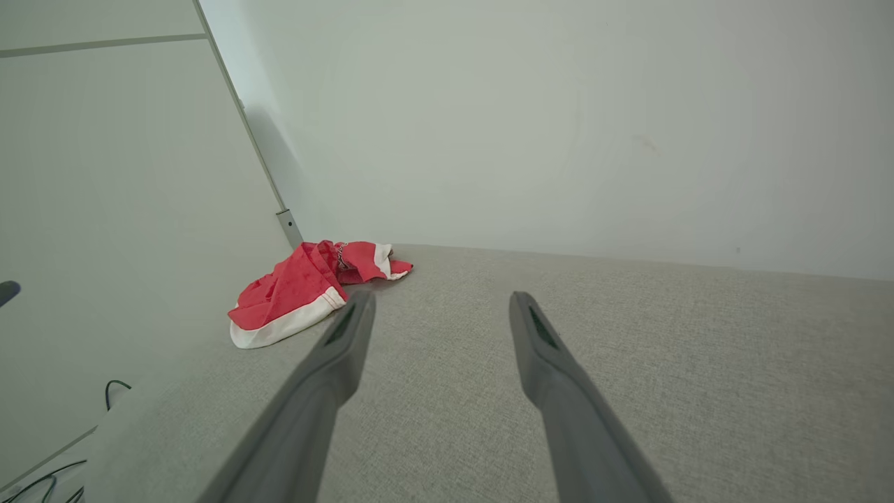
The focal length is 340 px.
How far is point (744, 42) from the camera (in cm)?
40.4
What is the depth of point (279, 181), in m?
1.282
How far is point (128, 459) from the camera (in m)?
0.295
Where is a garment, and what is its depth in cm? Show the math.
Position in the image: (293, 297)
Opposite edges: (230, 325), (381, 244)
Size in the image = sqrt((381 - 230)^2 + (325 - 244)^2) = 171 px
True size ≈ 20.8 cm
Distance from the camera = focal length * true size / size in the image = 340 * 20.8 / 171 = 41.4 cm
